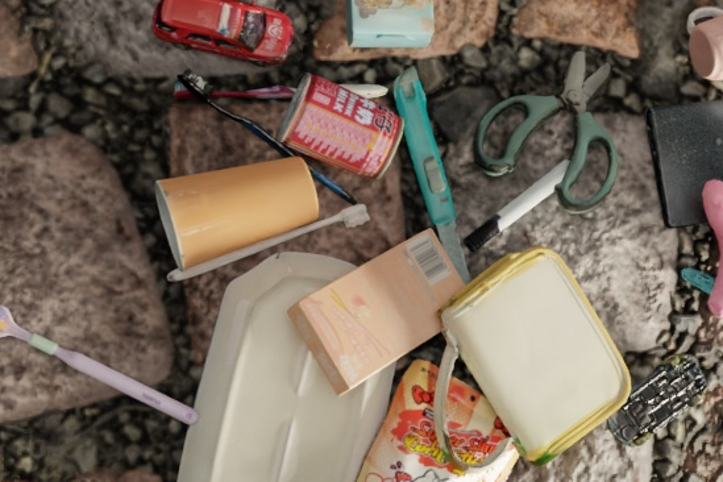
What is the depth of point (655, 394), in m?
1.09
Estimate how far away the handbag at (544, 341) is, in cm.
104.2
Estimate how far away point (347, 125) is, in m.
1.02
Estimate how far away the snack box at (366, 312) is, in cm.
102.9
